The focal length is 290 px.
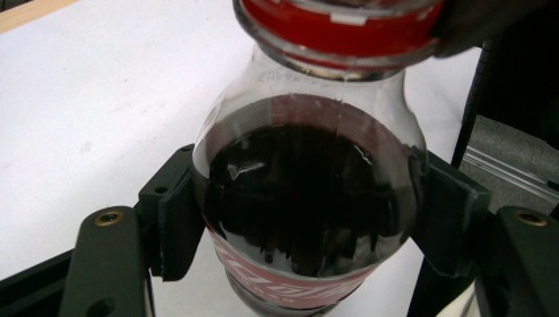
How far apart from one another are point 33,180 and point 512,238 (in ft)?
0.940

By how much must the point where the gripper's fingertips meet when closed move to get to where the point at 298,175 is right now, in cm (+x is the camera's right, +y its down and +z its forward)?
(-0.6, -0.3, -4.6)

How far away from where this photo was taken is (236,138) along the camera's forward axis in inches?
2.78

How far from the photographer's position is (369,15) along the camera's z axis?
0.045m

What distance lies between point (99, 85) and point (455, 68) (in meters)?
0.409

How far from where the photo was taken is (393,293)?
0.189m

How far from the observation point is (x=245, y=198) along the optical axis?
0.070 m

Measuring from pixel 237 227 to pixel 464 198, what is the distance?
0.060 meters

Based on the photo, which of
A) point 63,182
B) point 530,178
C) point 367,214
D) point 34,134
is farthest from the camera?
point 530,178

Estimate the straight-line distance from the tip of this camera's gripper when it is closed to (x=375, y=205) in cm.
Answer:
4.5

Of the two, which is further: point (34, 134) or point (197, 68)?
point (197, 68)

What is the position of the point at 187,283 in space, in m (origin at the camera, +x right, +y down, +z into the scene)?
(-0.058, 0.081, 0.184)

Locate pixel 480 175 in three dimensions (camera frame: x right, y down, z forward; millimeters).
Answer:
(732, 62, 1024)

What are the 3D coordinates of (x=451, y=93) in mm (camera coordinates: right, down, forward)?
(197, -74, 322)

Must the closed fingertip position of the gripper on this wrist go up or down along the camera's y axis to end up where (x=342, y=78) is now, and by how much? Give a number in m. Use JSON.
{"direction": "up", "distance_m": 0.022}

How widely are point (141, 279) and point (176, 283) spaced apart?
0.148 metres

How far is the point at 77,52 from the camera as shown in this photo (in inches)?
12.45

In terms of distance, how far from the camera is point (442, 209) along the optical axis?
0.082m

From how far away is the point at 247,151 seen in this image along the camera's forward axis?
0.069 meters

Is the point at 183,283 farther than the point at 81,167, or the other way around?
the point at 81,167

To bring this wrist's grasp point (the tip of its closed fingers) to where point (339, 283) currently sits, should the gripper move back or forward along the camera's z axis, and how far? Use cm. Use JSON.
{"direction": "back", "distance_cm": 3.5}

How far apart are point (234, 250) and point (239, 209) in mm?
14

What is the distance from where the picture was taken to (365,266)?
7.5 cm

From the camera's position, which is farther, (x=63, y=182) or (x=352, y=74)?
(x=63, y=182)

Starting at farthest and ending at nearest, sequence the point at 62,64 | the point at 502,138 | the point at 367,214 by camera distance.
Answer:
the point at 502,138 > the point at 62,64 > the point at 367,214

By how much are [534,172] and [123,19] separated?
1.344 m

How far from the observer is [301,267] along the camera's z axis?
0.072m
